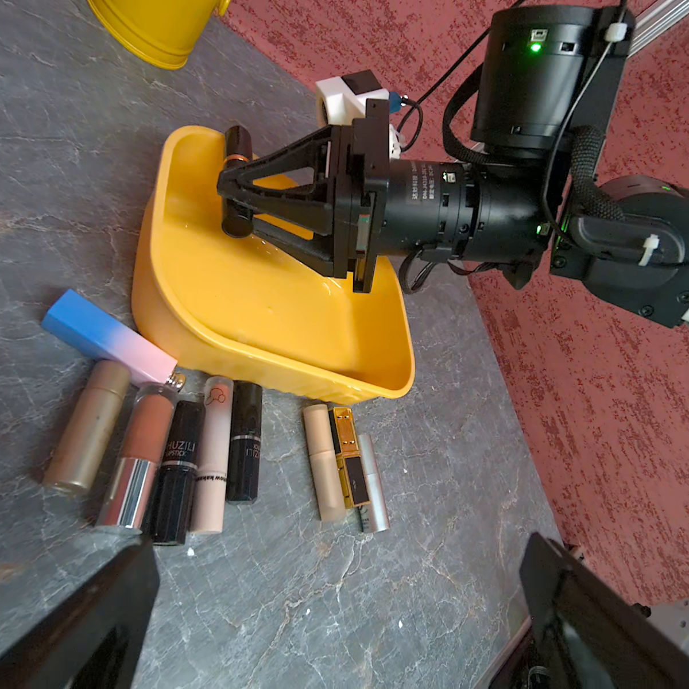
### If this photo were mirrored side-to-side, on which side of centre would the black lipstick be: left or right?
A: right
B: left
A

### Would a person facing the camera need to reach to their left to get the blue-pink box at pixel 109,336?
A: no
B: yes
A

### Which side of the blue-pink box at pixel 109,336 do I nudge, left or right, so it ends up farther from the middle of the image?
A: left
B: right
B

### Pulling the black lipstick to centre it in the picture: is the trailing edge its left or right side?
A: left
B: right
A

